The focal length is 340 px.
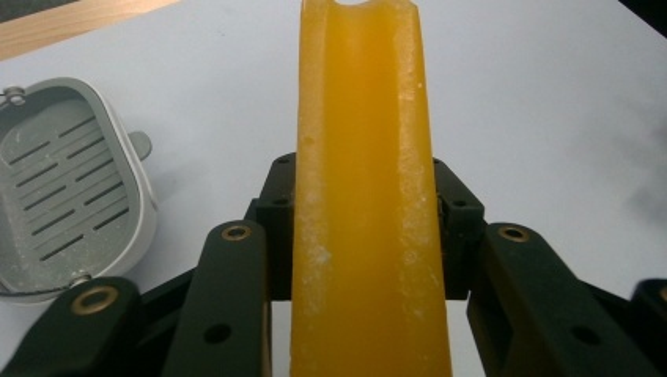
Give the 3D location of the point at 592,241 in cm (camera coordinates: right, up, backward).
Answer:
(20.4, -4.1, -26.7)

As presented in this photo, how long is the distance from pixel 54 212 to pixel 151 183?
5.8 centimetres

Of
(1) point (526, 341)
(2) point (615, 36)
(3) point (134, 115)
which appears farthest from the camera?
(2) point (615, 36)

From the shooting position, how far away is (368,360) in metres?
0.067

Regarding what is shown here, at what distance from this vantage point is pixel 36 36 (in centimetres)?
28.6

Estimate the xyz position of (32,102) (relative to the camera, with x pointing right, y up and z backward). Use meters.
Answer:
(-0.179, 0.051, -0.202)

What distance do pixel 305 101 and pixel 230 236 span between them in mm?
37

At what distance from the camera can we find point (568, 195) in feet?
0.920

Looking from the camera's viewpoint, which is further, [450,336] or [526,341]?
[450,336]

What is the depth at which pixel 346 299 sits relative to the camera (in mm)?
70

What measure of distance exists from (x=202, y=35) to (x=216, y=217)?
0.546ft

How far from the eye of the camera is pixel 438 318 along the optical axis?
0.226 feet

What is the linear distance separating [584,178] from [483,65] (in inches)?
5.31

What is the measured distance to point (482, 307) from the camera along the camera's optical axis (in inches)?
3.04

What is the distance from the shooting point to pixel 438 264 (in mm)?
73

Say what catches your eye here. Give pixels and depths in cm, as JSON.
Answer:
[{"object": "grey slotted plastic dish", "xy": [63, 189], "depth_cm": 19.3}, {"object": "orange rectangular soap-like block", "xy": [365, 195], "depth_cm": 7.7}]

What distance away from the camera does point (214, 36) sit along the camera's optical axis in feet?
0.960

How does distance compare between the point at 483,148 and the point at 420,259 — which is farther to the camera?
the point at 483,148
